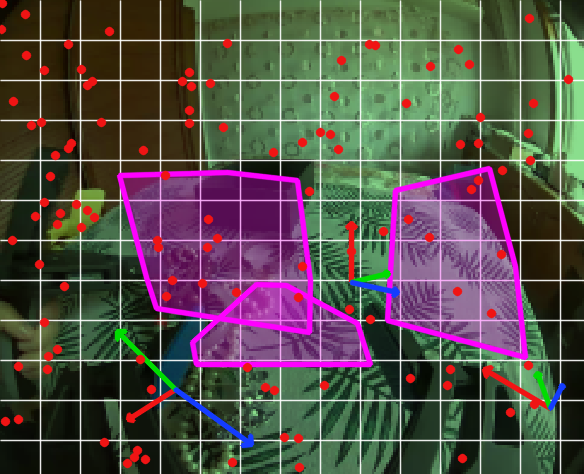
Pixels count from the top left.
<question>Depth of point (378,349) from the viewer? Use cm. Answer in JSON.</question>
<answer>{"answer_cm": 8.9}</answer>
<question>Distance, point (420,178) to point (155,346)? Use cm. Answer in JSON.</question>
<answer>{"answer_cm": 149.8}</answer>
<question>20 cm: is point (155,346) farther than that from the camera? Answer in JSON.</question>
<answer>{"answer": false}</answer>
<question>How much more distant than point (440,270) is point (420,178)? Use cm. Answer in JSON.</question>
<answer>{"answer_cm": 104.0}</answer>
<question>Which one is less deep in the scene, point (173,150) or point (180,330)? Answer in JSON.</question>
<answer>{"answer": "point (180,330)"}</answer>
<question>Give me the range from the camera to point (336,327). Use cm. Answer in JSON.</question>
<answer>{"answer_cm": 17.4}</answer>
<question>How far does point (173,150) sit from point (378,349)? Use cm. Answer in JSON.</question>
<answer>{"answer_cm": 140.2}</answer>
